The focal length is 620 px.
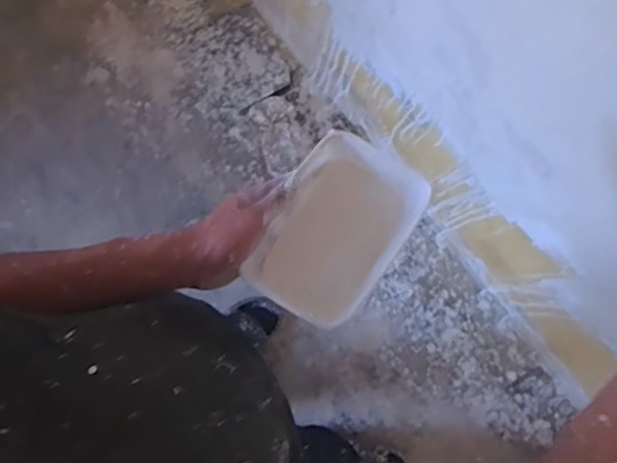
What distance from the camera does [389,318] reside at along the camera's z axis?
1.473m

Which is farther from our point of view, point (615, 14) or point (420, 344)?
point (420, 344)

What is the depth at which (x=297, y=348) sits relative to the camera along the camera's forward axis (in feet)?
4.804

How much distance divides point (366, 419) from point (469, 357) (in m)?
0.287

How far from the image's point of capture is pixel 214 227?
0.534 metres

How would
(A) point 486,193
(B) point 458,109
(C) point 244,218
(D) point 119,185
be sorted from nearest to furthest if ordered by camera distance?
(C) point 244,218, (B) point 458,109, (A) point 486,193, (D) point 119,185

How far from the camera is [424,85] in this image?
104.8cm

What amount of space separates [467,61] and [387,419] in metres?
0.891

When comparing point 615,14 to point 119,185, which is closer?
point 615,14

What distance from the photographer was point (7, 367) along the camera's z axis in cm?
26.9

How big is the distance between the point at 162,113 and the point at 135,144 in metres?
0.096

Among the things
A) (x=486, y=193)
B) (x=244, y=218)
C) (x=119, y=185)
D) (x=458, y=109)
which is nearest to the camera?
(x=244, y=218)

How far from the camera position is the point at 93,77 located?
1456 millimetres

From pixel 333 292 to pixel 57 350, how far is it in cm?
33.4

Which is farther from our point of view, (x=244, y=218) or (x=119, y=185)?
(x=119, y=185)

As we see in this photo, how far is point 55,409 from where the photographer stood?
0.883 ft

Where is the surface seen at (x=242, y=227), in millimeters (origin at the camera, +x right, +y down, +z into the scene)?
(-57, -4, 534)

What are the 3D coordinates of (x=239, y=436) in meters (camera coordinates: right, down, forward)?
(-0.044, 0.132, 0.402)

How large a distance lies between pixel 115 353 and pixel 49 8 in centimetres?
135.8

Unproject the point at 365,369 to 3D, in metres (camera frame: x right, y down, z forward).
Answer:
(0.136, 0.327, 1.459)

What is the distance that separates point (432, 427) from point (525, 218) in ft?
2.177

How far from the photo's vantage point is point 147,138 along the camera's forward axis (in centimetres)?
146.2

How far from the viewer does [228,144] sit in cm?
148.2
